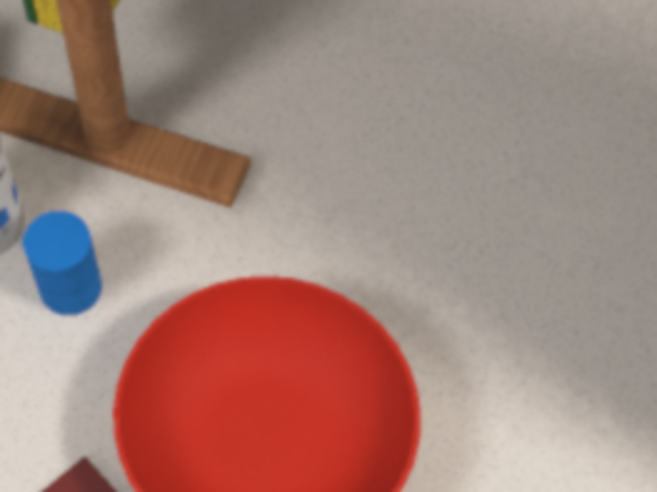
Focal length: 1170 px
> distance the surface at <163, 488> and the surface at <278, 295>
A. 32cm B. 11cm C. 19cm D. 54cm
B. 11cm
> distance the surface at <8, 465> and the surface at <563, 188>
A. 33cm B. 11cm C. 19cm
A. 33cm
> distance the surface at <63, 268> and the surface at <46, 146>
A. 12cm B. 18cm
A. 12cm
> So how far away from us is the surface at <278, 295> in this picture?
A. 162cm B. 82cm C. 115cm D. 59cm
D. 59cm
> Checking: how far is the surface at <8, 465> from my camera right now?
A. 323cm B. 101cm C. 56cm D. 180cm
C. 56cm
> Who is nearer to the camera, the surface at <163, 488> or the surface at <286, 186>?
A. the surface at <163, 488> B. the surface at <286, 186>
A. the surface at <163, 488>
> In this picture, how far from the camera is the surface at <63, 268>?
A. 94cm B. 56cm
B. 56cm
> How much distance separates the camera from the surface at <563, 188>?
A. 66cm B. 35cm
A. 66cm
